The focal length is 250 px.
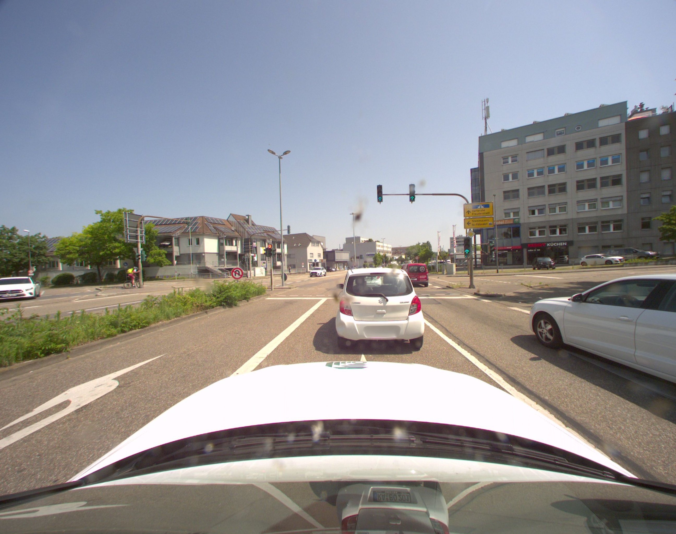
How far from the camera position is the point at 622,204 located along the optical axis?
3616 cm

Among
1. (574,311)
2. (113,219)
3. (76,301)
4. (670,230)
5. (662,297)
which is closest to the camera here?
(662,297)

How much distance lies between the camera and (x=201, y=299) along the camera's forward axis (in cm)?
875

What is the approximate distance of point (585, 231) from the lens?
38.1m

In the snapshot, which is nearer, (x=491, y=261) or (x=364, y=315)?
(x=364, y=315)

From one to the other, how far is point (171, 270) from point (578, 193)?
66.6m

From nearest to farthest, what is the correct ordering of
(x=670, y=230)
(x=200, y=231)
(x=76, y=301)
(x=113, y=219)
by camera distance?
(x=76, y=301) < (x=670, y=230) < (x=113, y=219) < (x=200, y=231)

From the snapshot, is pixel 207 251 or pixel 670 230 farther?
pixel 207 251

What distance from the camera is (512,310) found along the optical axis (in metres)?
8.61

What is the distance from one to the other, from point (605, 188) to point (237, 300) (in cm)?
5165

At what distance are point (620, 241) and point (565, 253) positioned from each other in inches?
248

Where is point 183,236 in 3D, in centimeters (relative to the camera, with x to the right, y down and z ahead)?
(-2837, -518, 4495)

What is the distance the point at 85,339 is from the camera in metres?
5.01

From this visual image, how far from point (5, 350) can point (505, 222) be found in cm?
5126

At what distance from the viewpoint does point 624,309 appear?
11.1ft

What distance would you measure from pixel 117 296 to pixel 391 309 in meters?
17.9

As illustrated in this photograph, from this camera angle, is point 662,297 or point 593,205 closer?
point 662,297

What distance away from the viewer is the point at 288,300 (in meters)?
11.9

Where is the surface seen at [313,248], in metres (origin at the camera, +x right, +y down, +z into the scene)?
(-9.13, -5.38, 78.86)

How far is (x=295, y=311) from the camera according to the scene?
8883 mm

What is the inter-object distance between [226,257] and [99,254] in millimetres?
17837

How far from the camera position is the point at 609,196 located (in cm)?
3666

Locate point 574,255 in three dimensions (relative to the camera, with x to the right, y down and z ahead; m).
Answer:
(35.34, -1.48, 38.63)
